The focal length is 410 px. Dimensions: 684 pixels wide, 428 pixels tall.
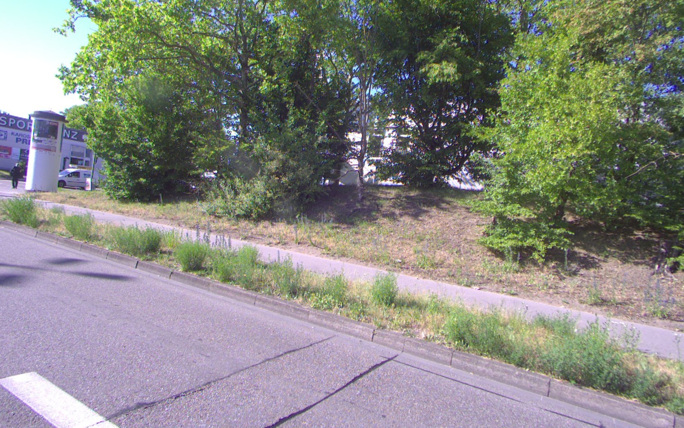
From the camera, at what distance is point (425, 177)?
53.6 feet

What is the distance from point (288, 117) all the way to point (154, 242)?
986 cm

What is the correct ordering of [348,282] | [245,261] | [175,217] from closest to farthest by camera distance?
[348,282] < [245,261] < [175,217]

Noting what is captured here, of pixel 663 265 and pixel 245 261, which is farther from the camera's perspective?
pixel 663 265

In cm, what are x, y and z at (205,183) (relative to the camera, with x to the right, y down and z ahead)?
(-523, -112, 1564)

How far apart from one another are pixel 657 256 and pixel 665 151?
2.28 metres

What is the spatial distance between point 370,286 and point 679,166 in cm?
679

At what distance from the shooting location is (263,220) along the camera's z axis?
1386 cm

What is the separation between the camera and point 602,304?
7904 mm

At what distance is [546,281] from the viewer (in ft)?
29.4

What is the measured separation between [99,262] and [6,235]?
3658 millimetres

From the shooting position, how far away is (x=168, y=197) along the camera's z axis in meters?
17.5

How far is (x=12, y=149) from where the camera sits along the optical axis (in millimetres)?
46358

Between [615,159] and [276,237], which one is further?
[276,237]

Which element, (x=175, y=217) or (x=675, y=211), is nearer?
(x=675, y=211)

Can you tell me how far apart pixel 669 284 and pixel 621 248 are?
1554mm

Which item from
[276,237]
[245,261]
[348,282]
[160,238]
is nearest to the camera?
[348,282]

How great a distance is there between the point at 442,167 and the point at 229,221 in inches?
329

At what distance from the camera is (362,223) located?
1282cm

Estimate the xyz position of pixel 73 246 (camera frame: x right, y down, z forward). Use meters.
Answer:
(-5.93, 0.69, 8.92)

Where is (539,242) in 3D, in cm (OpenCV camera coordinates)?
(458, 62, 964)

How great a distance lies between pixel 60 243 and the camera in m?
9.18

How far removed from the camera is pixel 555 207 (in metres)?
10.8
